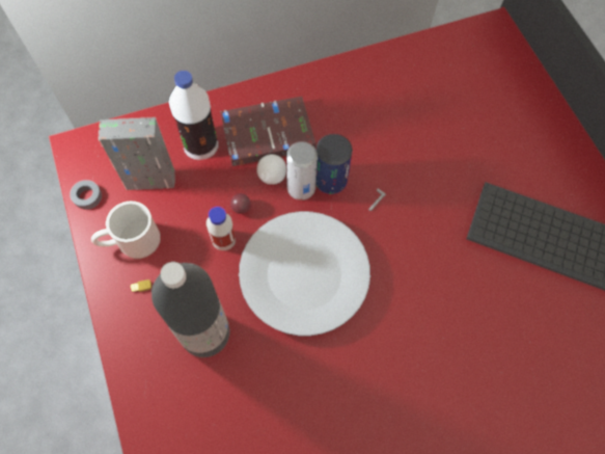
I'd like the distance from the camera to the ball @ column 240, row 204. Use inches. About 44.2 inches
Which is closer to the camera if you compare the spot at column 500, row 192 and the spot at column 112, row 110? The spot at column 500, row 192
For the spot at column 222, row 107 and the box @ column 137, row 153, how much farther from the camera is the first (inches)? About 8.0 inches
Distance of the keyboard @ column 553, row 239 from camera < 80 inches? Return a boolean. True
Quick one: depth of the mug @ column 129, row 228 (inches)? About 44.7 inches
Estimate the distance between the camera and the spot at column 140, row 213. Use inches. About 43.6 inches
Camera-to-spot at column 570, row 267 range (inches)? About 43.3 inches
